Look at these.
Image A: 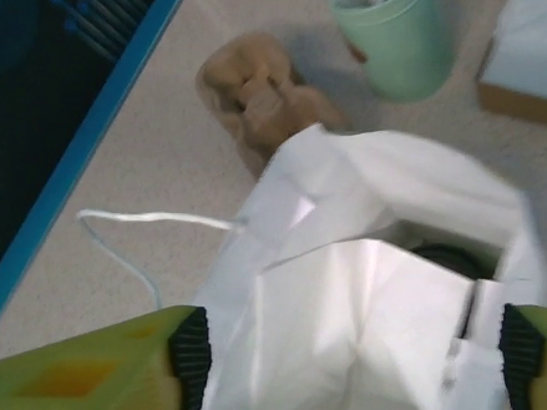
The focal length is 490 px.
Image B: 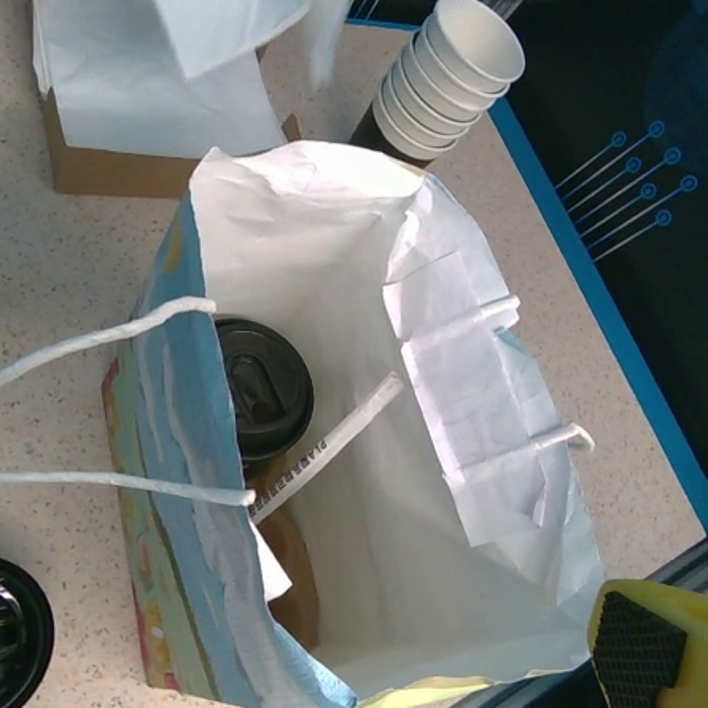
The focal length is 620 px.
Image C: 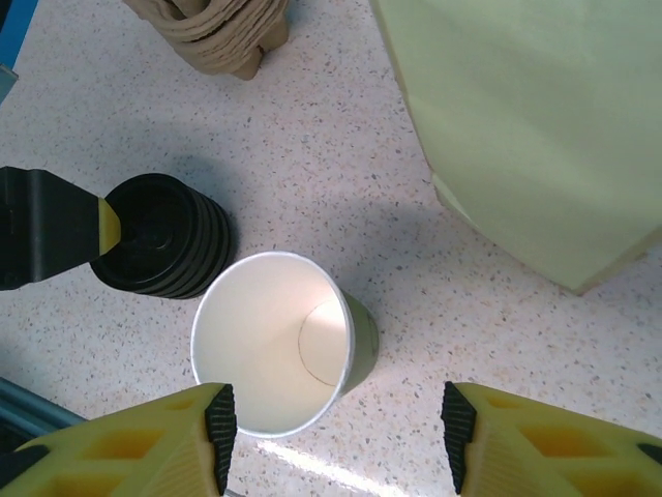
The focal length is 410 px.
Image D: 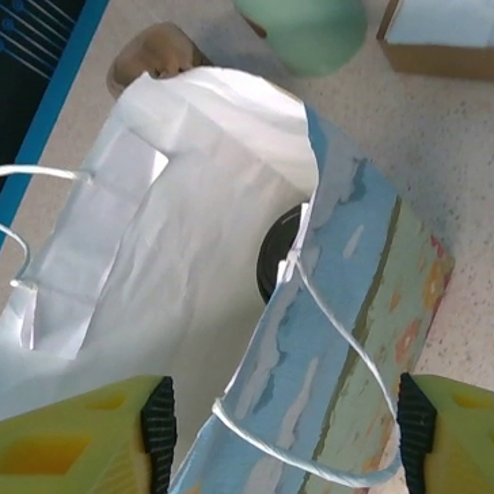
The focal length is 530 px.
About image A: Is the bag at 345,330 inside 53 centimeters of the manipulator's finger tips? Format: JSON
{"value": true}
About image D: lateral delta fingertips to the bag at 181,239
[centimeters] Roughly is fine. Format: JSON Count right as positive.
{"right_cm": -7}
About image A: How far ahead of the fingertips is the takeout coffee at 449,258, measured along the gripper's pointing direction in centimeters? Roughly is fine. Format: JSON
{"value_cm": 20}
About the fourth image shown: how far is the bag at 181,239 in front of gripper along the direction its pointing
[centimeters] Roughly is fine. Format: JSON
{"value_cm": 24}
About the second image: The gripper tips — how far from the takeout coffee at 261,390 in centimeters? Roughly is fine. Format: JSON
{"value_cm": 26}
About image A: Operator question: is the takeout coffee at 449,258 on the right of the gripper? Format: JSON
{"value": true}
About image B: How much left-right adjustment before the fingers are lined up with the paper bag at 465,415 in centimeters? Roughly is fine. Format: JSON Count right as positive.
{"right_cm": 8}
